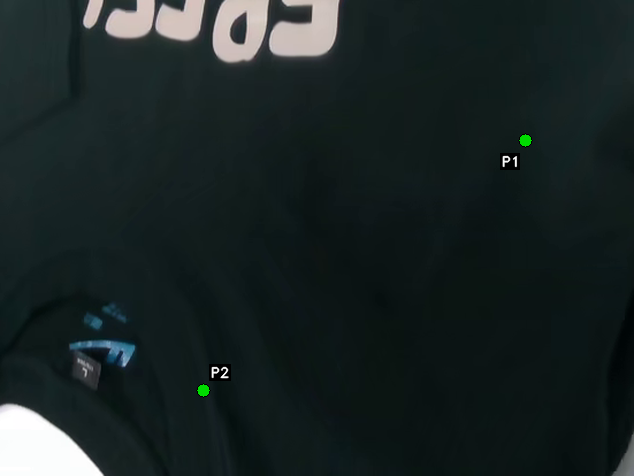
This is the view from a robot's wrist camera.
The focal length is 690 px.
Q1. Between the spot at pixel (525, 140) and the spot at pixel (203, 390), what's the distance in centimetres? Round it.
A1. approximately 15 cm

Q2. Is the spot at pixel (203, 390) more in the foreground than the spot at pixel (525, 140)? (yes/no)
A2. no

